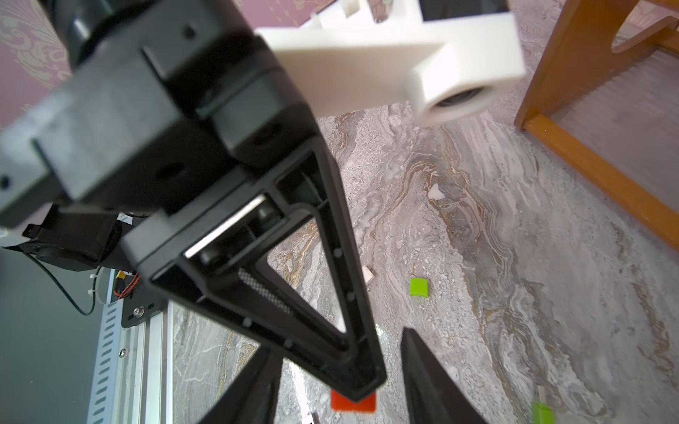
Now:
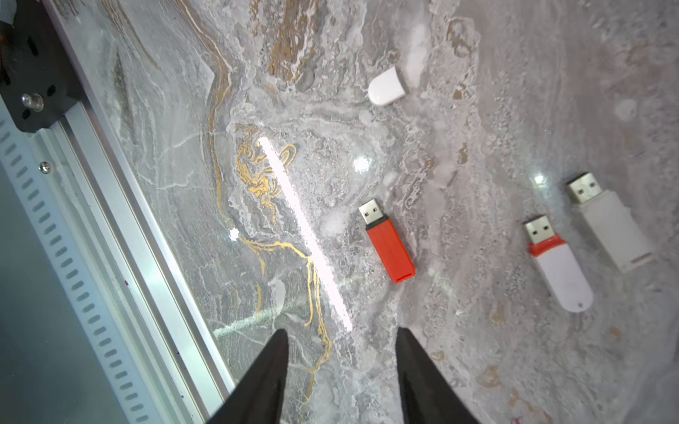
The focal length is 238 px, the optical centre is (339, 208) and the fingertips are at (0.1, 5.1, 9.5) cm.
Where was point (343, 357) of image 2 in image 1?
out of view
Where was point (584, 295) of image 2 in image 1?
out of view
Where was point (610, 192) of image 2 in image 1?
out of view
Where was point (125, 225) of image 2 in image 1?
[150, 406]
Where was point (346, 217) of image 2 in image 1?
out of view
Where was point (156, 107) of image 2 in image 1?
[202, 324]
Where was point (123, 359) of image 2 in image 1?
out of view
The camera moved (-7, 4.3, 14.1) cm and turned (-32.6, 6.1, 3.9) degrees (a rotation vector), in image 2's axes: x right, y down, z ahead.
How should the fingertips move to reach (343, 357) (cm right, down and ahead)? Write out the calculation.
In image 1: out of view, so can't triangulate
Depth ≈ 17.7 cm
Right of the camera ≈ 0.3 cm
Down from the camera ≈ 10.4 cm
Offset = (right, down, depth) - fingertips = (0.3, 10.4, 17.7) - (0.1, 5.1, 9.5) = (0.2, 5.3, 8.2) cm
Is that point where the fingertips would close? no
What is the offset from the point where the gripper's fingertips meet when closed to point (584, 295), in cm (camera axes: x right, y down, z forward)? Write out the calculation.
In image 1: out of view, so can't triangulate
Depth ≈ 13.5 cm
Right of the camera ≈ 13.9 cm
Down from the camera ≈ 4.6 cm
Offset = (right, down, depth) - fingertips = (13.9, 4.6, 13.5) - (0.1, 5.1, 9.5) = (13.8, -0.5, 4.0) cm
Is that point where the fingertips would close? no
